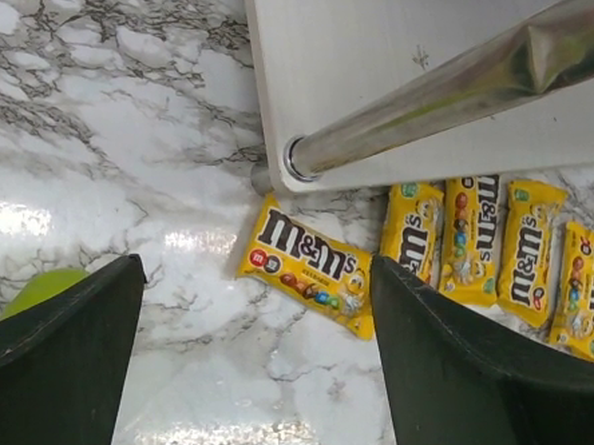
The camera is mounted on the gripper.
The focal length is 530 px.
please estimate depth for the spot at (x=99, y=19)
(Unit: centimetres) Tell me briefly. That's 34.5 cm.
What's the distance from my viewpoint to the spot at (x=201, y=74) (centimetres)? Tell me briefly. Depth: 37.5 cm.
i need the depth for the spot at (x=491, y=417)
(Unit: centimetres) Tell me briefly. 7.1 cm or so.
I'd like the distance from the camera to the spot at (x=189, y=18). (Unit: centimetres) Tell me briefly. It's 37.5 cm away.
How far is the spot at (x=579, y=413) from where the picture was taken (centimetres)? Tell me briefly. 5.1 cm from the camera.
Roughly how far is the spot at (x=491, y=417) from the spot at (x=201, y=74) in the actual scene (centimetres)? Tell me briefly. 34.6 cm or so.
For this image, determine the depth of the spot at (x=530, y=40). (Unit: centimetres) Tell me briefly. 17.5 cm, roughly.
